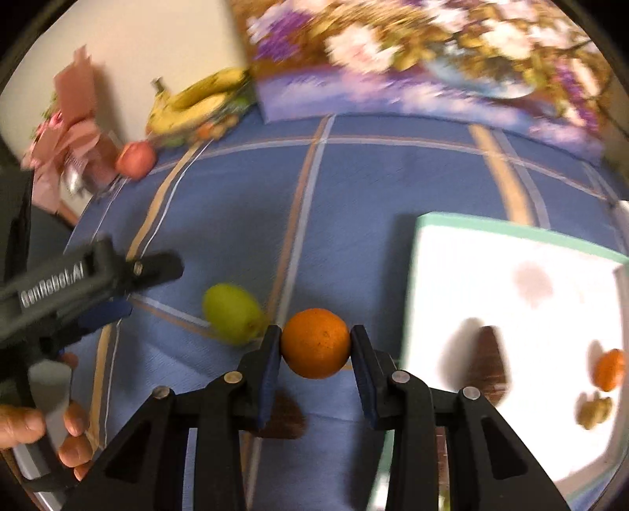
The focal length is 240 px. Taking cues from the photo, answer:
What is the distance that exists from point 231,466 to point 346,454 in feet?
0.40

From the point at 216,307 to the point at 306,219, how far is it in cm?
10.8

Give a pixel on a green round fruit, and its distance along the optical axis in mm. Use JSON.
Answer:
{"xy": [232, 312], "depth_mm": 156}

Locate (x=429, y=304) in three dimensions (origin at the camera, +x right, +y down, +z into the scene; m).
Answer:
(0.082, 0.024, 0.156)

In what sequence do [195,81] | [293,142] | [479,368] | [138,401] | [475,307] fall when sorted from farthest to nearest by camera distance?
[195,81]
[293,142]
[138,401]
[475,307]
[479,368]

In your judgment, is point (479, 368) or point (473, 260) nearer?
point (479, 368)

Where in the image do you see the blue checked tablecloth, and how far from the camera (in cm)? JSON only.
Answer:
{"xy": [354, 196], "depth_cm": 20.9}

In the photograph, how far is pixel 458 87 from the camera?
0.20 meters

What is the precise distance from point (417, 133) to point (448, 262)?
0.567 ft

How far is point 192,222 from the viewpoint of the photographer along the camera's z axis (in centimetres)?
24.7

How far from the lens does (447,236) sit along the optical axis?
0.17m

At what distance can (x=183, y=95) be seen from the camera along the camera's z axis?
0.28 m

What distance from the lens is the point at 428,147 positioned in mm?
219

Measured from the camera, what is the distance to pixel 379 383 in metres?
0.07

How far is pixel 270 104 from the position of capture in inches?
11.15

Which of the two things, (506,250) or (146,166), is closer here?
(506,250)

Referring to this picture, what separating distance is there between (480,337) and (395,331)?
0.199 feet

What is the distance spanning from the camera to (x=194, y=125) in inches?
11.84

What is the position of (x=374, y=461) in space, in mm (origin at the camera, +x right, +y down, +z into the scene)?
(41, 128, 121)
